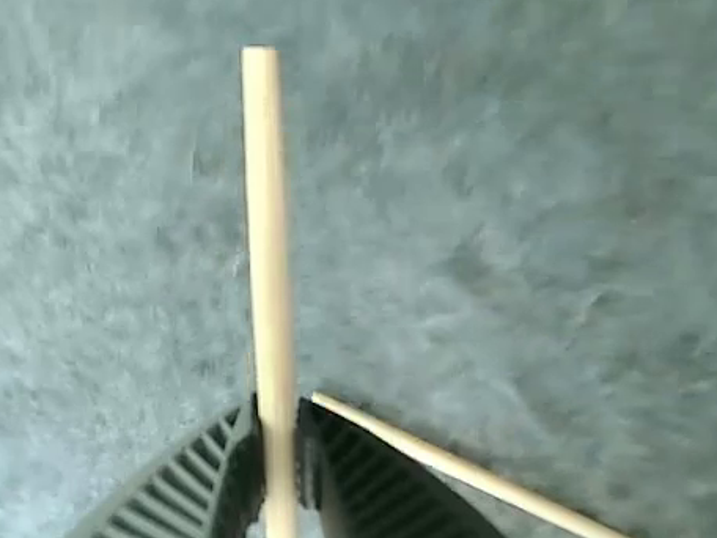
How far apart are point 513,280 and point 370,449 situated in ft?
0.32

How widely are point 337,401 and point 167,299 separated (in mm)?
57

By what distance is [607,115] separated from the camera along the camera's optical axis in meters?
0.19

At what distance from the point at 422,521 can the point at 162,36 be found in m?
0.14

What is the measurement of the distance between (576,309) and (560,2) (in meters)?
0.08

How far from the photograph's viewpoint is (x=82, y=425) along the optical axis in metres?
0.21

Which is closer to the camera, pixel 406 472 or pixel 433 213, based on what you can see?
pixel 406 472

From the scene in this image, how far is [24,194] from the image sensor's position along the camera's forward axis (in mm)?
191

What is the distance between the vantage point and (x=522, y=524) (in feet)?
0.72

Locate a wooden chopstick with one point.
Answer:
(266,239)

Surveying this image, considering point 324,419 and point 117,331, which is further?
point 117,331

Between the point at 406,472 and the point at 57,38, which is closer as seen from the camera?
the point at 406,472

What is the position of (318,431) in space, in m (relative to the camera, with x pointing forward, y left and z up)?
(0.121, 0.007, -0.028)

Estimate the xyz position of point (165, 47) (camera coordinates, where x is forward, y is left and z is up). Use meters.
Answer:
(0.181, 0.049, 0.056)

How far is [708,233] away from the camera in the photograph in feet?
0.64

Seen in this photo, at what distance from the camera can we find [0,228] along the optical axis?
193mm

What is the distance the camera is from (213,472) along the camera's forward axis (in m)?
0.10

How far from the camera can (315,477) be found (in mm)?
118
